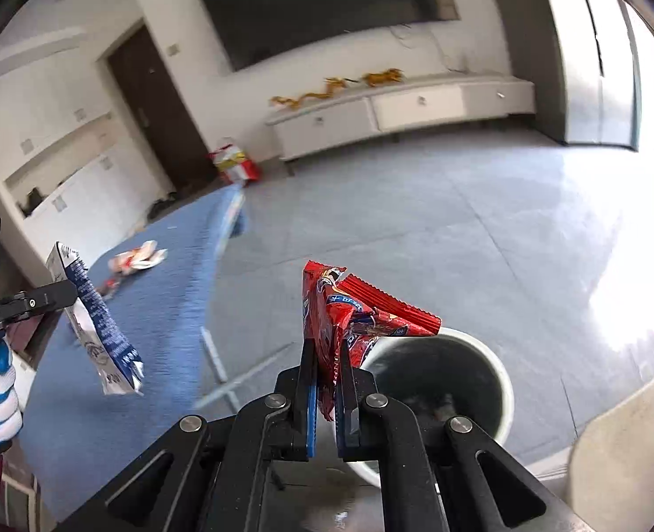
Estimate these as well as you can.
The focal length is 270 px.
(1) The white trash bin: more than 50 cm from the lens or not? Reply YES or NO.
Solution: NO
(2) Find a red bag. Give the pixel, then the depth in centimetres.
Solution: (x=233, y=164), 171.2 cm
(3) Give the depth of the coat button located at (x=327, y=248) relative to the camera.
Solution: I can't see the coat button here.
(4) At which pixel can you see a white TV cabinet, and how far away, in centimetres?
Solution: (x=398, y=108), 138.5 cm
(5) Is pixel (x=450, y=171) nearer to the point the photo was taken from than pixel (x=405, y=315)? Reply YES or NO.
Solution: NO
